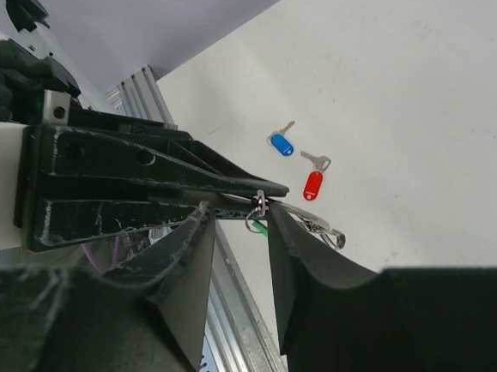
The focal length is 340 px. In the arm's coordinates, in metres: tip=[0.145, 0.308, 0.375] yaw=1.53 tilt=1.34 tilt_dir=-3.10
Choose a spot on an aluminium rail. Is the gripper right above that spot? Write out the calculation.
Aluminium rail: pixel (234, 321)
Where the gripper would land: (330, 289)
Offset right in the picture: about -0.141 m
Offset up in the picture: about -0.039 m
Picture right, in the arm's axes = (cos(yaw), sin(yaw)) = (cos(1.53), sin(1.53)) = (0.041, 0.999)
Picture up, in the arm's axes = (-sin(yaw), cos(yaw)) = (-0.999, 0.041)
Move = offset right * picture right + offset up * picture up = -0.141 * (0.041, 0.999) + (-0.039) * (-0.999, 0.041) = (0.033, -0.142) m
Target = tip + move = (0.145, 0.308) + (0.033, -0.142) = (0.178, 0.166) m
Distance to move = sqrt(0.033^2 + (-0.142)^2) = 0.146 m
Lined up (within 0.02 m)? 0.146 >= 0.02, so no
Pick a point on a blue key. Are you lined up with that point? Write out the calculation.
Blue key: pixel (279, 143)
Where the gripper would land: (330, 289)
Offset right in the picture: about -0.060 m
Offset up in the picture: about 0.237 m
Picture right, in the arm's axes = (cos(yaw), sin(yaw)) = (cos(1.53), sin(1.53)) = (0.041, 0.999)
Picture up, in the arm's axes = (-sin(yaw), cos(yaw)) = (-0.999, 0.041)
Move = offset right * picture right + offset up * picture up = -0.060 * (0.041, 0.999) + 0.237 * (-0.999, 0.041) = (-0.239, -0.050) m
Target = tip + move = (0.145, 0.308) + (-0.239, -0.050) = (-0.094, 0.258) m
Distance to move = sqrt((-0.239)^2 + (-0.050)^2) = 0.244 m
Lined up (within 0.02 m)? 0.244 >= 0.02, so no
